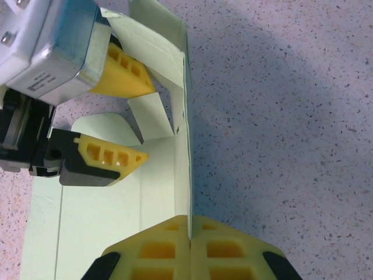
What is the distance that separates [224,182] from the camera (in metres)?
0.231

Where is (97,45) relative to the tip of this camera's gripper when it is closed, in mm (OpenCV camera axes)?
(-43, -80, 13)

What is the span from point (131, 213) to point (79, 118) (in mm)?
129

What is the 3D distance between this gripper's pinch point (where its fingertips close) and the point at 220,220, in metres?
0.141

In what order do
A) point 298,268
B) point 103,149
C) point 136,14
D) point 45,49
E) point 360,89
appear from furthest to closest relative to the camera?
point 360,89 → point 298,268 → point 103,149 → point 136,14 → point 45,49

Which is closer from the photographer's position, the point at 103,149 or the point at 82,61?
the point at 82,61

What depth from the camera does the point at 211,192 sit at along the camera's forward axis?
0.758 feet

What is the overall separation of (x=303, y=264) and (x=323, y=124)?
0.134 meters

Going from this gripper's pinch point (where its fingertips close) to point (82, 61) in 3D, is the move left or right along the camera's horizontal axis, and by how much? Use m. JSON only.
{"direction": "left", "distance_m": 0.047}

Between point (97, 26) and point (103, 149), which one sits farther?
point (103, 149)

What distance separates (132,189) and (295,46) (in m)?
0.233

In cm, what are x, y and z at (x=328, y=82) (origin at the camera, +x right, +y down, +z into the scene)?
(14.7, -6.2, 23.4)

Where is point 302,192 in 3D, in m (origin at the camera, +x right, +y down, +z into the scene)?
(0.110, 0.048, 0.218)

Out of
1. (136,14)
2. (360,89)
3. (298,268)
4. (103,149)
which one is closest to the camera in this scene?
(136,14)

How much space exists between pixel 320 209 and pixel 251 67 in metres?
0.160

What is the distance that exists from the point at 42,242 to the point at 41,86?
20.9 centimetres

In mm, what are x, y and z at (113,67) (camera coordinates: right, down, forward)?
(-55, -55, 167)

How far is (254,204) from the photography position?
0.222 metres

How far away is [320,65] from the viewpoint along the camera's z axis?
0.239 meters

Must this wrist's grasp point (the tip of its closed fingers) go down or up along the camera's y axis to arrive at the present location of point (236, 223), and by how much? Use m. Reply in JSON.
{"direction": "down", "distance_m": 0.044}

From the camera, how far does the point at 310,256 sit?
0.676 ft

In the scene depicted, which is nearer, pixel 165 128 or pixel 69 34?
pixel 69 34

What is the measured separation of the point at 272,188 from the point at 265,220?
0.103 feet

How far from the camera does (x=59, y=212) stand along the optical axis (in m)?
0.246

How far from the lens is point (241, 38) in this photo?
0.259 meters

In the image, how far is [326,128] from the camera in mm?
226

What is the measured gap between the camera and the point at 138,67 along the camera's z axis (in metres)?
0.182
